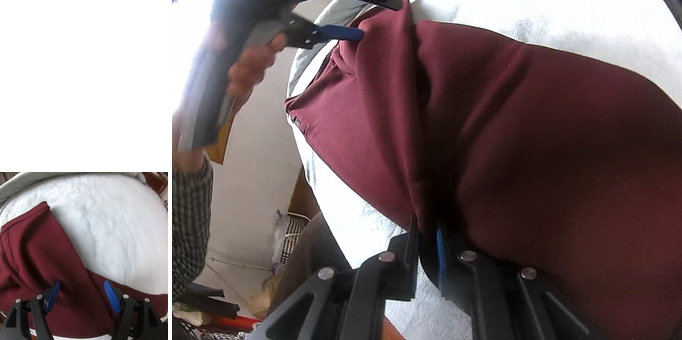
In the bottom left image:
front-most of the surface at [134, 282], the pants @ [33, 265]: pants @ [33, 265]
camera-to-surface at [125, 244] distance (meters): 0.200
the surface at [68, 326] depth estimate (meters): 0.122
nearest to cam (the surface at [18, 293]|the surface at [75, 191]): surface at [18, 293]
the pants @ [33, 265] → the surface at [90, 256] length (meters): 0.118
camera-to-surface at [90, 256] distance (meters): 0.169
